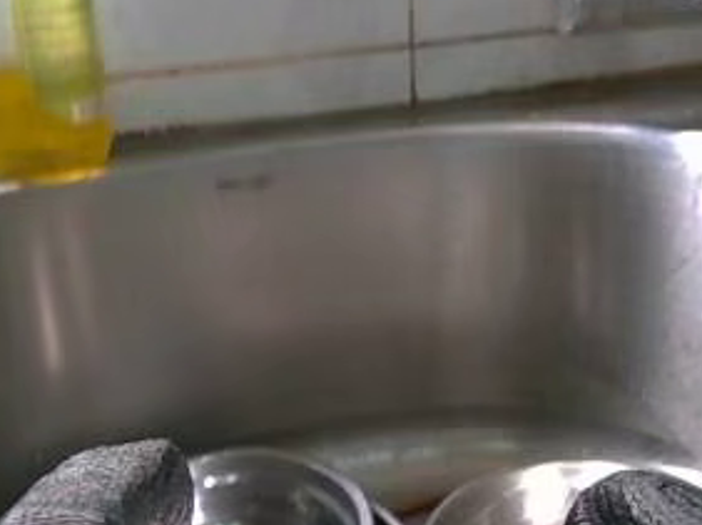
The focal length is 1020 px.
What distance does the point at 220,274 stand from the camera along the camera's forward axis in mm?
551

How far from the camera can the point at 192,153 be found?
545 mm

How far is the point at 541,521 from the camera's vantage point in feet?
1.533

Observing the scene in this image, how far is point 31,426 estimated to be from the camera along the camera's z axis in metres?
0.503

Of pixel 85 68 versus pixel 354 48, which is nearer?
pixel 85 68

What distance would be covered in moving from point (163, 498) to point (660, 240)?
0.472 m

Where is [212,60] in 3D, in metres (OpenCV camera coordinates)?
(-0.079, -0.112, 0.588)

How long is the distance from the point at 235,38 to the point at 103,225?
140 millimetres

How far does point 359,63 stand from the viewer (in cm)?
61.7

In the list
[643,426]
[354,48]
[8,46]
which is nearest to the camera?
[8,46]

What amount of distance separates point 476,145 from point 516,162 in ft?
0.078

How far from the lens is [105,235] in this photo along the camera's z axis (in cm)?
52.3

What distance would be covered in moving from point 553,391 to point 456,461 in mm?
68

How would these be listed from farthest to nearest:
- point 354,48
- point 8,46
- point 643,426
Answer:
point 354,48 → point 643,426 → point 8,46

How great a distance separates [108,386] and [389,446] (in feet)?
0.540

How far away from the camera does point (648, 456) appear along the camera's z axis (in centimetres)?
54.2

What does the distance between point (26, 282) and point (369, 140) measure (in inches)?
7.78

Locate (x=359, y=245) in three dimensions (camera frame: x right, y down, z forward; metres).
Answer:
(0.004, -0.009, 0.570)

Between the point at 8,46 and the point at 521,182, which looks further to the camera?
the point at 521,182

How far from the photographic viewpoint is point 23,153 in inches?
19.78

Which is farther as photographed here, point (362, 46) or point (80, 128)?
point (362, 46)

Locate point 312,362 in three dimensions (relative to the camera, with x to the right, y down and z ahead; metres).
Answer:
(-0.022, 0.057, 0.578)

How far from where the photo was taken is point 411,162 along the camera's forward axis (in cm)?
56.8
